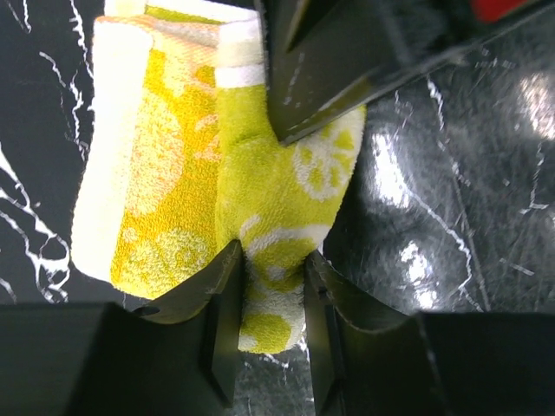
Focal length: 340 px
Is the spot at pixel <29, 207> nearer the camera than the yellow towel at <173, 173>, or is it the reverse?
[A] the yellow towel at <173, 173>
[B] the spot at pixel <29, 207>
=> [A]
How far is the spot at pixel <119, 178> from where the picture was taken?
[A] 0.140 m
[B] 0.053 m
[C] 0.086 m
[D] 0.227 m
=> [A]
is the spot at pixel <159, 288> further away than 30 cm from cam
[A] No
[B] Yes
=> [A]
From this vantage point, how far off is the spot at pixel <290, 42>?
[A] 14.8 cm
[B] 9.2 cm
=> [B]
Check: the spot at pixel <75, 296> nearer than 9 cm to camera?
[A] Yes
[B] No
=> [B]
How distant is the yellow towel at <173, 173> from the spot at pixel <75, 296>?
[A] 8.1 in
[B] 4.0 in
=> [B]
